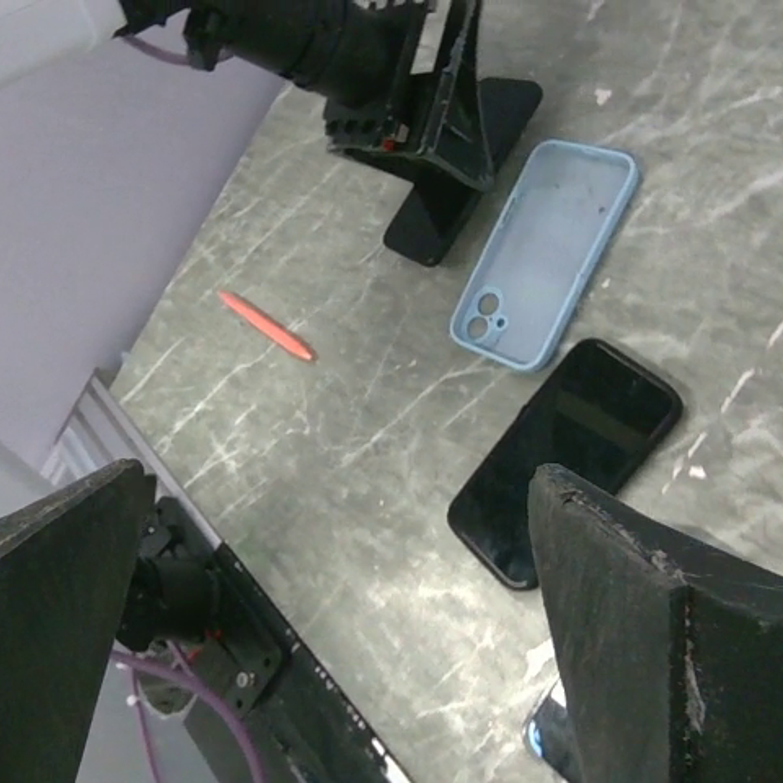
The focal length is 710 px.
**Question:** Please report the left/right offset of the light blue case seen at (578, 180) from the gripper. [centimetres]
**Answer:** 14.7cm right

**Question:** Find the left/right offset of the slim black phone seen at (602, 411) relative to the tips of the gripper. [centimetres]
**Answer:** 14.5cm right

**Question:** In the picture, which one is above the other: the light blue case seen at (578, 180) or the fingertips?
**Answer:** the light blue case seen at (578, 180)

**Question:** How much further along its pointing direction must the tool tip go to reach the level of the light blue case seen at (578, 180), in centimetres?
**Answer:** 32.7cm

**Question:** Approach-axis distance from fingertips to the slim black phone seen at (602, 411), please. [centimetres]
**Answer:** 17.5cm

